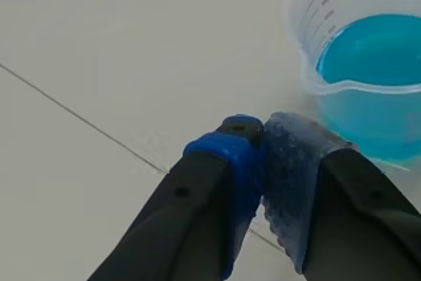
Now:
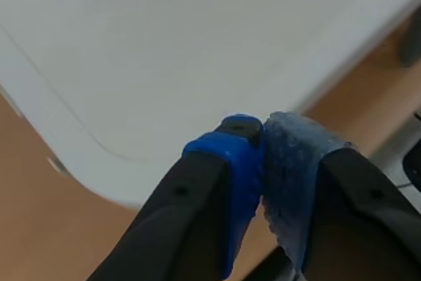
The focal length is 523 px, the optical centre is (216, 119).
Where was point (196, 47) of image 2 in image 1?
out of view
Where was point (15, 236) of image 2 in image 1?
out of view
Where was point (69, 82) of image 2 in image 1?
out of view
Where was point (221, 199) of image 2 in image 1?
on the gripper
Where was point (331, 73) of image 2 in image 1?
out of view
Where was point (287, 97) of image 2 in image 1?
out of view
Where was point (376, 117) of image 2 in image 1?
out of view
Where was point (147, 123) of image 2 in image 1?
out of view
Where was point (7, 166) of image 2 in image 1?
out of view
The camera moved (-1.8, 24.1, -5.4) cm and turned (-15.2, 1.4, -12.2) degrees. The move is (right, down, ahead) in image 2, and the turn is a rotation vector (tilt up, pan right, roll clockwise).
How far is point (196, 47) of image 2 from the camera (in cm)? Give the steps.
Same point in image 1: out of view, so can't triangulate
Depth ≈ 28.5 cm
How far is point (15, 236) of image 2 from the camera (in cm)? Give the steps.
Same point in image 1: out of view, so can't triangulate
Depth ≈ 50.8 cm
